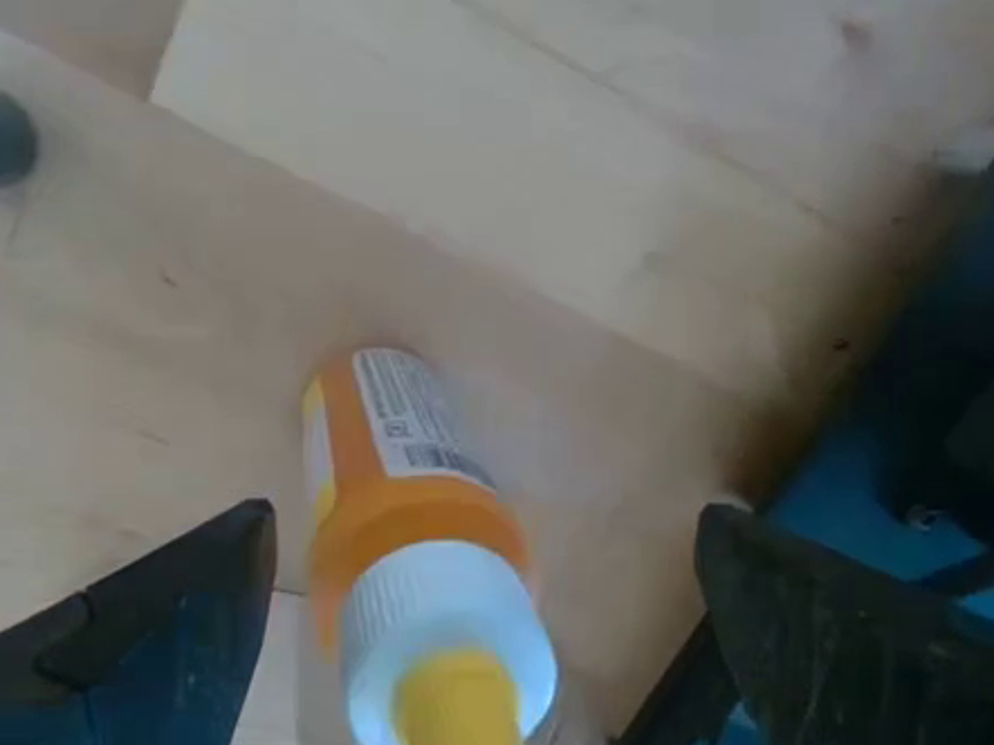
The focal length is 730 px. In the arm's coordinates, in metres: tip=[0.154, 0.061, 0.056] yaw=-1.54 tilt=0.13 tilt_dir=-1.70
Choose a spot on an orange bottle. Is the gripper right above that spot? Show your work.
Orange bottle: at (413, 550)
Going straight down, the gripper lands at: (491, 525)
Error right in the picture: about -0.013 m
Error up in the picture: about 0.004 m
Picture right, in the arm's axes = (cos(yaw), sin(yaw)) = (cos(-1.54), sin(-1.54)) = (0.031, -1.000)
Picture up, in the arm's axes = (-sin(yaw), cos(yaw)) = (1.000, 0.031)
Move = error right * picture right + error up * picture up = -0.013 * (0.031, -1.000) + 0.004 * (1.000, 0.031) = (0.004, 0.013) m
Goal = tip + move = (0.154, 0.061) + (0.004, 0.013) = (0.158, 0.074) m
Distance to move = sqrt(0.004^2 + 0.013^2) = 0.014 m
Lined up (within 0.02 m)? 0.014 < 0.02, so yes
